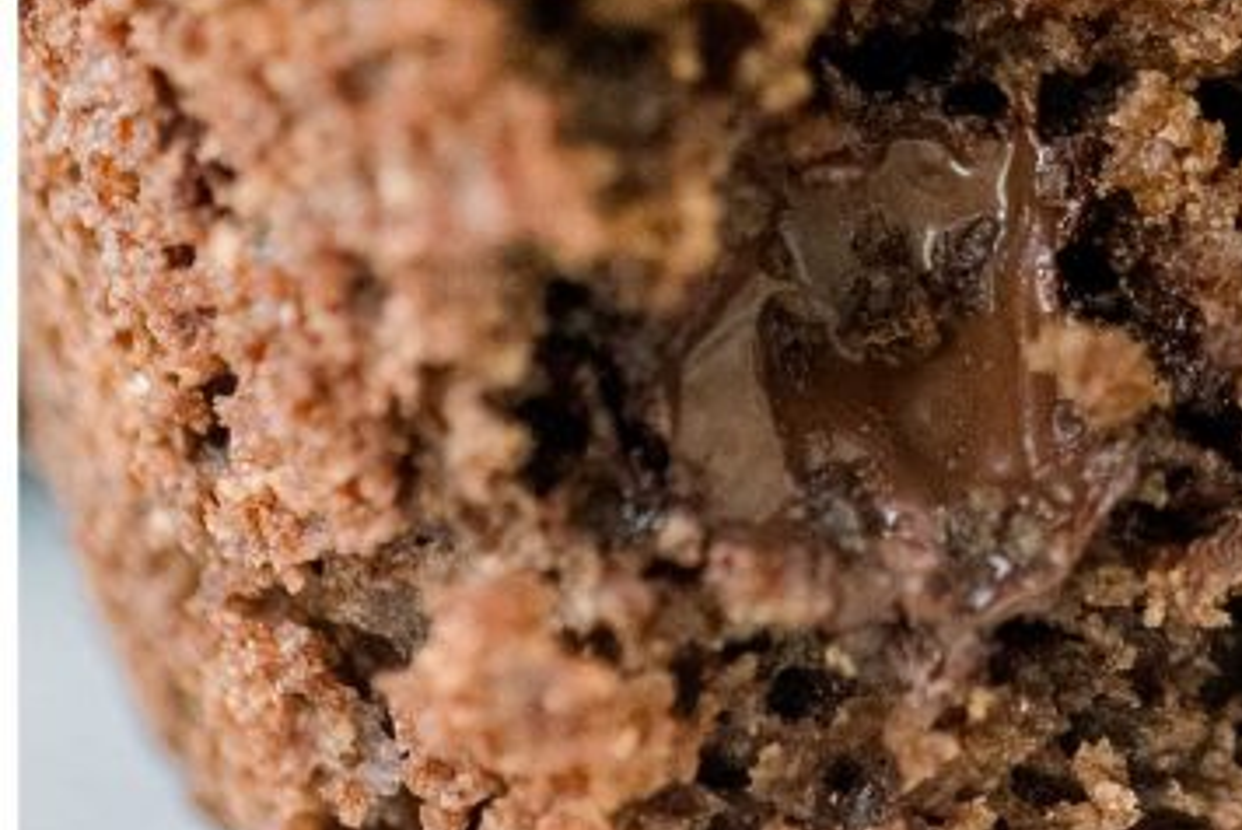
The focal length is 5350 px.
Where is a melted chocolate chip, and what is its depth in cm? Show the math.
Pixel: (879, 337)
Endpoints: (718, 513), (1037, 148)
Span in the image = sqrt((1037 - 718)^2 + (513 - 148)^2) = 485 px
Actual span ≈ 1.2 cm
Distance from the camera = focal length * actual span / span in the image = 5350 * 1.2 / 485 = 13.2 cm
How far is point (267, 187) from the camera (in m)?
0.13
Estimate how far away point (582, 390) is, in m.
0.13
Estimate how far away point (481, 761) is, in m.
0.14
